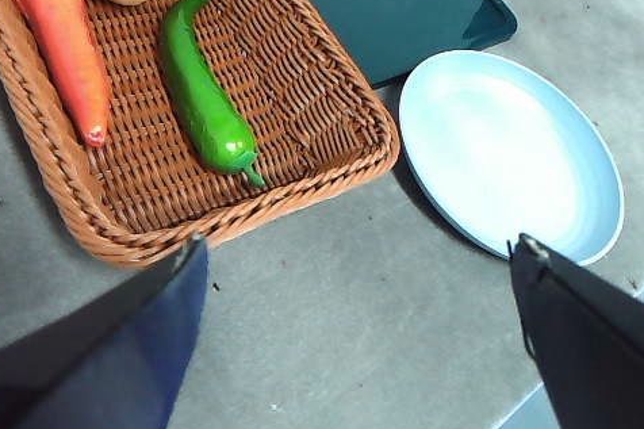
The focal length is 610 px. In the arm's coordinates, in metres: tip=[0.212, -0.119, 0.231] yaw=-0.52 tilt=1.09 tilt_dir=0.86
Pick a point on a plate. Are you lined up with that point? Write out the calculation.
Plate: pixel (514, 152)
Where the gripper would land if it went straight down: below the image
Error right in the image ≈ 0.215 m
Error up in the image ≈ 0.249 m
Image right, in the arm's axes = (cos(yaw), sin(yaw)) = (cos(-0.52), sin(-0.52)) = (0.868, -0.497)
Image up, in the arm's axes = (-sin(yaw), cos(yaw)) = (0.497, 0.868)
Move = error right · image right + error up · image up = 0.215 · (0.868, -0.497) + 0.249 · (0.497, 0.868) = (0.310, 0.109) m
Target = tip + move = (0.212, -0.119) + (0.310, 0.109) = (0.522, -0.010) m
Length of the move = √(0.310² + 0.109²) = 0.329 m
Lined up (within 0.02 m)? 0.329 ≥ 0.02, so no
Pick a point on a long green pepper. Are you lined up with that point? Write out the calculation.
Long green pepper: pixel (204, 96)
Where the gripper would land if it went straight down: below the image
Error right in the image ≈ -0.037 m
Error up in the image ≈ 0.187 m
Image right, in the arm's axes = (cos(yaw), sin(yaw)) = (cos(-0.52), sin(-0.52)) = (0.868, -0.497)
Image up, in the arm's axes = (-sin(yaw), cos(yaw)) = (0.497, 0.868)
Move = error right · image right + error up · image up = -0.037 · (0.868, -0.497) + 0.187 · (0.497, 0.868) = (0.061, 0.181) m
Target = tip + move = (0.212, -0.119) + (0.061, 0.181) = (0.273, 0.062) m
Length of the move = √(0.061² + 0.181²) = 0.191 m
Lined up (within 0.02 m)? 0.191 ≥ 0.02, so no
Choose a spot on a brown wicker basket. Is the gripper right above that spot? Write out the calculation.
Brown wicker basket: pixel (326, 146)
Where the gripper would land if it went straight down: below the image
Error right in the image ≈ 0.045 m
Error up in the image ≈ 0.186 m
Image right, in the arm's axes = (cos(yaw), sin(yaw)) = (cos(-0.52), sin(-0.52)) = (0.868, -0.497)
Image up, in the arm's axes = (-sin(yaw), cos(yaw)) = (0.497, 0.868)
Move = error right · image right + error up · image up = 0.045 · (0.868, -0.497) + 0.186 · (0.497, 0.868) = (0.132, 0.139) m
Target = tip + move = (0.212, -0.119) + (0.132, 0.139) = (0.344, 0.020) m
Length of the move = √(0.132² + 0.139²) = 0.192 m
Lined up (within 0.02 m)? 0.192 ≥ 0.02, so no
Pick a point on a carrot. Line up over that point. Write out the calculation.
Carrot: pixel (56, 37)
Where the gripper would land if it went straight down: below the image
Error right in the image ≈ -0.124 m
Error up in the image ≈ 0.204 m
Image right, in the arm's axes = (cos(yaw), sin(yaw)) = (cos(-0.52), sin(-0.52)) = (0.868, -0.497)
Image up, in the arm's axes = (-sin(yaw), cos(yaw)) = (0.497, 0.868)
Move = error right · image right + error up · image up = -0.124 · (0.868, -0.497) + 0.204 · (0.497, 0.868) = (-0.006, 0.239) m
Target = tip + move = (0.212, -0.119) + (-0.006, 0.239) = (0.206, 0.120) m
Length of the move = √((-0.006)² + 0.239²) = 0.239 m
Already lined up (within 0.02 m)? 0.239 ≥ 0.02, so no
